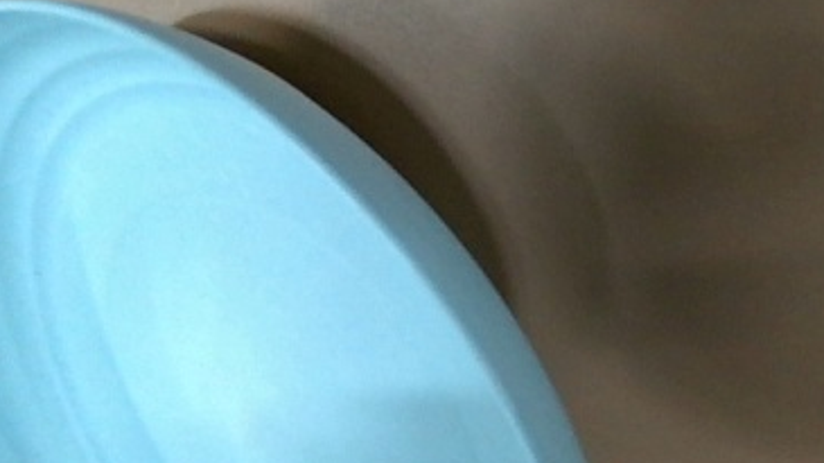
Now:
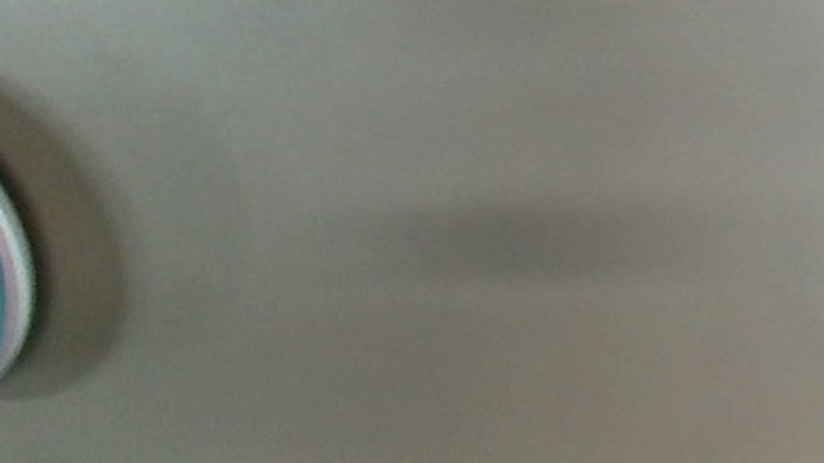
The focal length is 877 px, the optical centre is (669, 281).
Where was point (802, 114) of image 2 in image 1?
out of view
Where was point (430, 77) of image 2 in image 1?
out of view
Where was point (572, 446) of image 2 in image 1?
out of view
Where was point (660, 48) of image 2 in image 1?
out of view
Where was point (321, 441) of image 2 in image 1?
out of view
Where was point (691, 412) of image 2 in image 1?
out of view
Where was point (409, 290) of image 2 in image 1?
out of view
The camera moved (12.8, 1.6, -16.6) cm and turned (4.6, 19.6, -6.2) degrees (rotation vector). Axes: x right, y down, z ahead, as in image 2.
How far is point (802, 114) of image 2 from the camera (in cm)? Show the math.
In image 1: out of view, so can't triangulate
Estimated depth: about 39.7 cm
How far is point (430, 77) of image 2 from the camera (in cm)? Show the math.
In image 1: out of view, so can't triangulate
Estimated depth: about 40.8 cm
